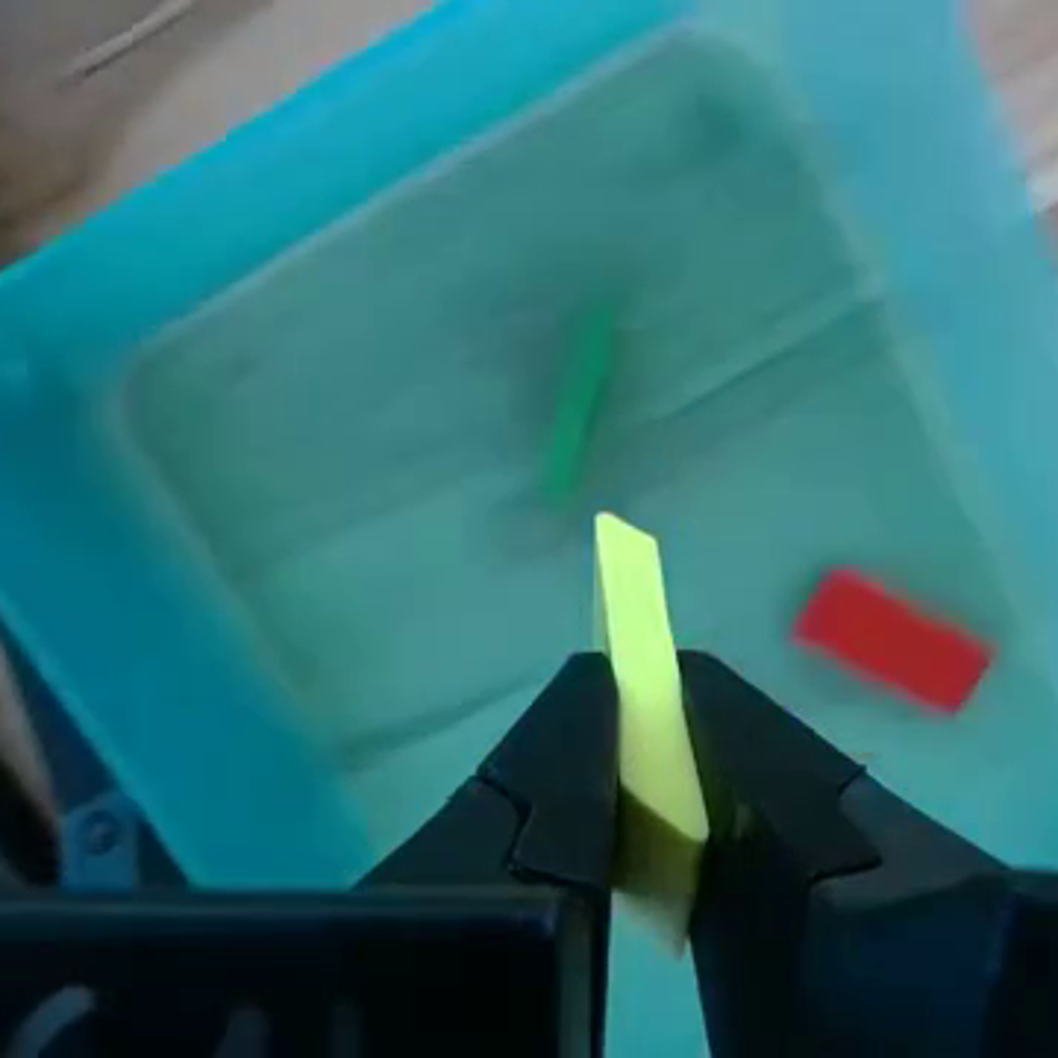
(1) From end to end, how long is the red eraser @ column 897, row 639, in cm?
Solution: Somewhere around 4.9 centimeters.
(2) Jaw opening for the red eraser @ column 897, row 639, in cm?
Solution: 2.3 centimeters wide.
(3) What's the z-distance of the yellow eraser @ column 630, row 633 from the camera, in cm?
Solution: The depth is 10.3 centimeters.
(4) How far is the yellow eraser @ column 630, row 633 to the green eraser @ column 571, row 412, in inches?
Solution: I get 5.0 inches.
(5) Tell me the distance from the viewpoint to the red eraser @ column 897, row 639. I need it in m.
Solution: Somewhere near 0.233 meters.
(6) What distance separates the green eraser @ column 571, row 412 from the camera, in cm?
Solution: That's 22.5 centimeters.
